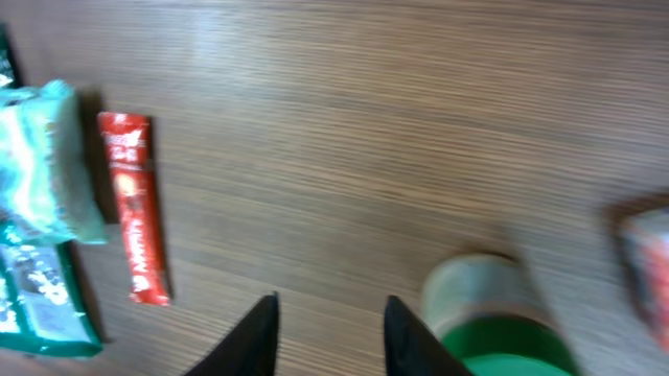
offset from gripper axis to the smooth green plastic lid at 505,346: right by 0.067 metres / down by 0.038 metres
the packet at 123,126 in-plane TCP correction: left by 0.142 metres / up by 0.013 metres
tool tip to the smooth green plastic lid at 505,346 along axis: 0.021 metres
